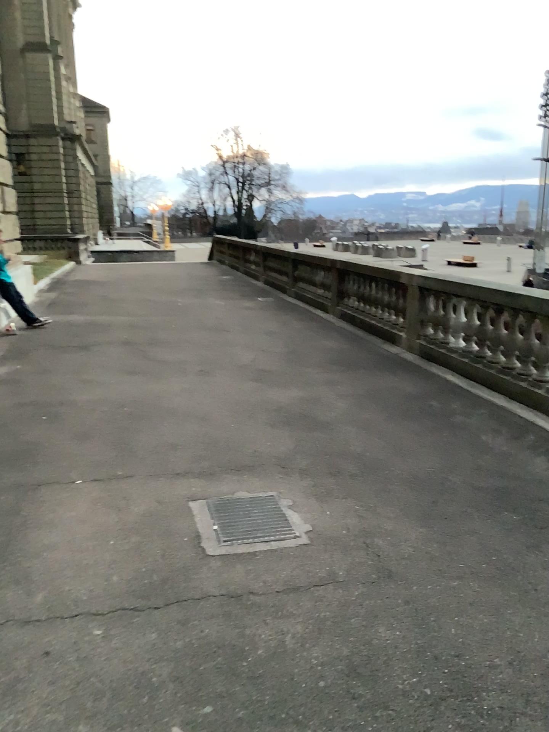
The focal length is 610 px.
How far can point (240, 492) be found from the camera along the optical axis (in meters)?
3.85

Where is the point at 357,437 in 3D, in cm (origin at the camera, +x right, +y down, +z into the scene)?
(67, 63, 482)

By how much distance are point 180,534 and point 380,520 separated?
1.15m

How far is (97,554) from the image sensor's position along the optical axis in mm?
3096

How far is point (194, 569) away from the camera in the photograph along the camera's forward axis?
118 inches

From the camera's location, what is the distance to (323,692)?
2258mm

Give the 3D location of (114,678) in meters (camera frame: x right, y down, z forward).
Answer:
(-0.60, 1.20, 2.29)

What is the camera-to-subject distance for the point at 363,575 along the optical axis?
2.99 m

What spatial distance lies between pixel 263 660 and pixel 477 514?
179cm

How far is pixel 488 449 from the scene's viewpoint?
15.3 feet

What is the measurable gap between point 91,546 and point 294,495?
4.19ft

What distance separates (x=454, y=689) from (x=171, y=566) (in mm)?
1406

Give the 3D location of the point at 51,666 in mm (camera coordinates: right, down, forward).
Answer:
(-851, 1182, 2334)

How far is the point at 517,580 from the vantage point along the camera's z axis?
9.79 ft

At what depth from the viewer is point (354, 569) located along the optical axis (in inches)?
119

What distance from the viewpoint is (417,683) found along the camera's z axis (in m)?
2.31
